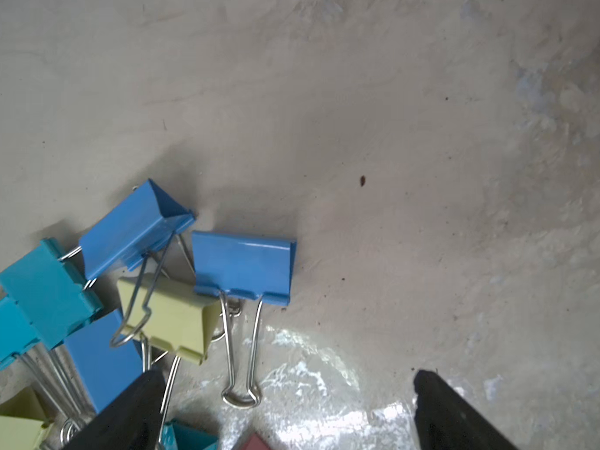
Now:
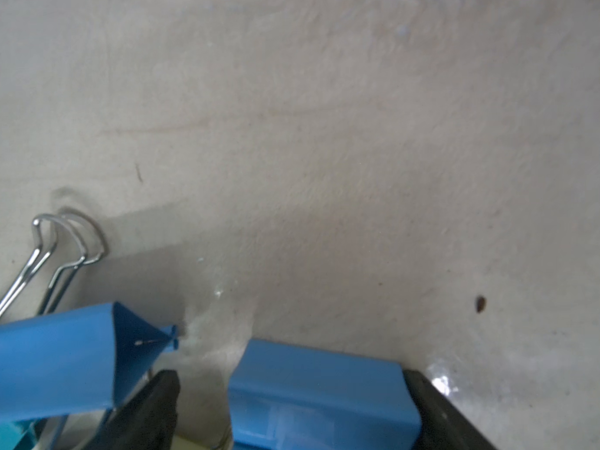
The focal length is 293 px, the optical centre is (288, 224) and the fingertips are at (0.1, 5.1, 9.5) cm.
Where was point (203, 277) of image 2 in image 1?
[203, 184]
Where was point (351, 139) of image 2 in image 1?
[282, 93]
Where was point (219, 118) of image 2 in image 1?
[210, 89]
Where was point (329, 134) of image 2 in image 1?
[270, 92]
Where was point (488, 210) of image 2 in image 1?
[360, 125]
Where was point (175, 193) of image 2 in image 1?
[185, 135]
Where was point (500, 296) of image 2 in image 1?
[372, 174]
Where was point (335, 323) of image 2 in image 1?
[281, 203]
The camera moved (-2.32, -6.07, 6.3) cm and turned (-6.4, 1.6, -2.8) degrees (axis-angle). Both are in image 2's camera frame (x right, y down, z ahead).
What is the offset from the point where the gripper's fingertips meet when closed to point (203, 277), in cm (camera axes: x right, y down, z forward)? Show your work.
Same point in image 1: (203, 184)
Lens distortion: small
Without the rotation = (203, 184) rotated by (6.4, -1.6, 2.8) degrees = (195, 145)
Disparity in y = 145 - 277 = -132 px
Pixels from centre = 145 - 224 = -79 px
Depth = (focal length * move down - pixels from centre * move ahead) / disparity = (293 * (-6.07) - (-79) * 6.3) / (-132) = (-1778.51 - (-497.7)) / (-132) = -1280.81 / (-132) = 9.7 cm
Right of the camera: about -2.8 cm
Down from the camera: about 1.6 cm
From the fingertips = (right, down, depth) - fingertips = (-2.8, 1.6, 9.7) - (0.1, 5.1, 9.5) = (-2.9, -3.5, 0.2) cm
Would closing now pinch that exact spot? no
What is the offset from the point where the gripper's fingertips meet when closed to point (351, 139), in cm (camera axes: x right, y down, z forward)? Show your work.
Same point in image 1: (282, 93)
Lens distortion: small, but non-square pixels can throw off triangulation
Depth: about 9.0 cm
Right of the camera: about 1.9 cm
Down from the camera: about -2.4 cm
From the fingertips = (right, down, depth) - fingertips = (1.9, -2.4, 9.0) - (0.1, 5.1, 9.5) = (1.8, -7.5, -0.5) cm
Would closing now pinch that exact spot? no
